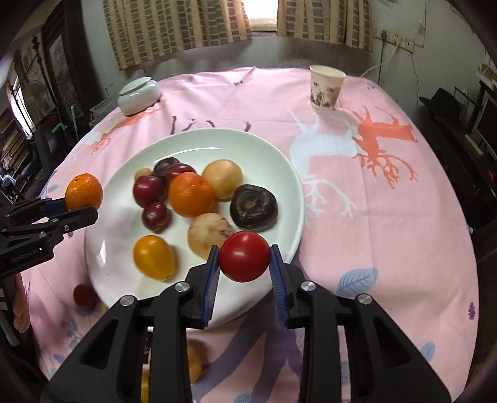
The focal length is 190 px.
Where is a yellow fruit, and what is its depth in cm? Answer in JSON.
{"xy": [154, 258], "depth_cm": 14.4}
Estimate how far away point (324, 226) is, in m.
0.183
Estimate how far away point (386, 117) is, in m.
0.283
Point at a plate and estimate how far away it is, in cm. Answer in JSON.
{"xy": [111, 238], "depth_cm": 19.2}
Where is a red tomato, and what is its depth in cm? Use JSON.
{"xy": [244, 254], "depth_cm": 10.6}
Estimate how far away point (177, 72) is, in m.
0.962
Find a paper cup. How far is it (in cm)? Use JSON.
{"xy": [326, 80], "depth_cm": 27.0}
